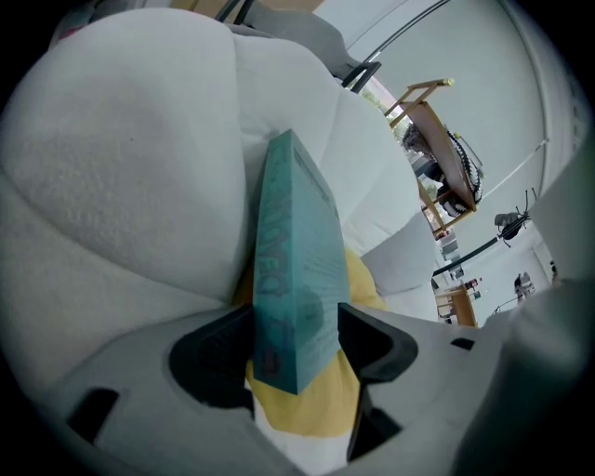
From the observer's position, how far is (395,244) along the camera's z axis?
39.4 cm

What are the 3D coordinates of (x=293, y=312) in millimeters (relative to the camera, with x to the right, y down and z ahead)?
(-3, 54, 93)

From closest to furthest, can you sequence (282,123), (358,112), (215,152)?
(215,152) < (282,123) < (358,112)

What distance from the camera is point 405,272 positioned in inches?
14.87

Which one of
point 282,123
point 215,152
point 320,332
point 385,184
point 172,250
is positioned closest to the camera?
point 172,250

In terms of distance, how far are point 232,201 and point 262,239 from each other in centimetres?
3.5

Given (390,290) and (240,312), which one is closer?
(240,312)

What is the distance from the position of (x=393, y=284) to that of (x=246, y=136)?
0.503 meters

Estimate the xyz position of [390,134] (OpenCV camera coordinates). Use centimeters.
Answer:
(27.1, -30.0, 31.0)

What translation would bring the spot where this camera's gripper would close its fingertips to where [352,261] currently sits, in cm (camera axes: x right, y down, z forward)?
(13.7, 1.1, 24.3)

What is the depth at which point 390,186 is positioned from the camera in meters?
0.352

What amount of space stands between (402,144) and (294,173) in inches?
37.05

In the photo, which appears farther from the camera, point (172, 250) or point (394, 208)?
point (394, 208)

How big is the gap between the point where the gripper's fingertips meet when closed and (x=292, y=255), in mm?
43

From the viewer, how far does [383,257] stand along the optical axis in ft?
1.295

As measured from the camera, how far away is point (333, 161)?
0.272 meters

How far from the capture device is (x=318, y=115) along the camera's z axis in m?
0.198

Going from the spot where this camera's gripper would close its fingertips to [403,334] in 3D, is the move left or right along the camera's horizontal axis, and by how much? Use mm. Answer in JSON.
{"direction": "right", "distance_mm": 35}

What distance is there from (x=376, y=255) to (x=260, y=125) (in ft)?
1.414

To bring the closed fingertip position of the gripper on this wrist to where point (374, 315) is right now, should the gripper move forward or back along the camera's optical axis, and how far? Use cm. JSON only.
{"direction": "back", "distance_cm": 4.6}

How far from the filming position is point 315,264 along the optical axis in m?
0.105

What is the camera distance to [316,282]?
100 mm

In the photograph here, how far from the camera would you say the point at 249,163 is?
0.483ft

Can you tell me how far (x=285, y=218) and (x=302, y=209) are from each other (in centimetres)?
1.7

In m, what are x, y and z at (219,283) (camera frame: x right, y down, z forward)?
(-0.050, 0.029, 0.081)

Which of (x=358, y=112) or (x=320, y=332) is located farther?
(x=358, y=112)

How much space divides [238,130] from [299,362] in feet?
0.634
